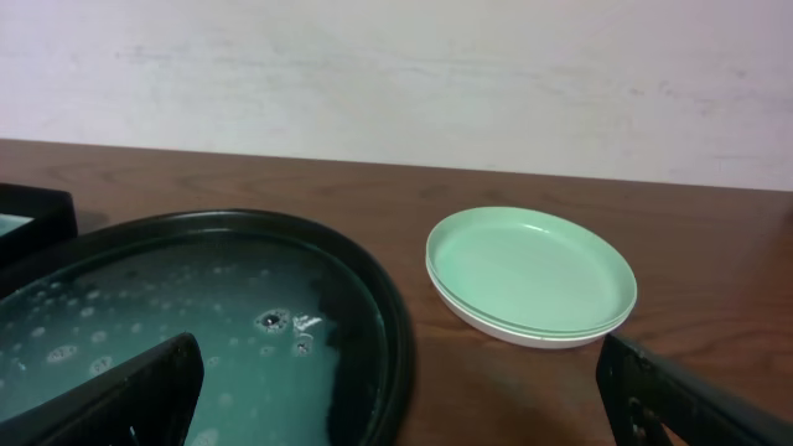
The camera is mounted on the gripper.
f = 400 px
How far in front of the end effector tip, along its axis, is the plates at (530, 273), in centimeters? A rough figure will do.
26 cm.
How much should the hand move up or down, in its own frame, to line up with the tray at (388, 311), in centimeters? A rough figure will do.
It's 13 cm down.
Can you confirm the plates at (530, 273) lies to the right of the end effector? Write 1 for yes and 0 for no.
1
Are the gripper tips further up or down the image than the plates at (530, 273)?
The gripper tips are further down in the image.
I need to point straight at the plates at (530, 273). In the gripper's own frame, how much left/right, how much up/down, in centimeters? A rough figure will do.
You'd move 13 cm right and 13 cm down.
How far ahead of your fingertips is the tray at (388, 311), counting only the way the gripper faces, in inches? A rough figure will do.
About 8 in along the axis.
